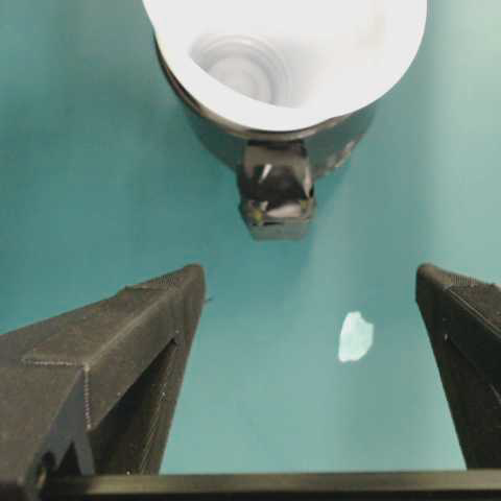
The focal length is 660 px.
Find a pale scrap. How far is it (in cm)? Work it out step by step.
Pixel: (355, 337)
Endpoints: (355, 311), (355, 361)
Size in the image = 361 - 311 = 50 px
Actual size ≈ 1.8 cm
Depth = focal length · actual size / size in the image = 660 · 1.8 / 50 = 23.8 cm
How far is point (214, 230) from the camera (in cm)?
24.3
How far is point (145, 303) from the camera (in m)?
0.128
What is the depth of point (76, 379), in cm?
9.3
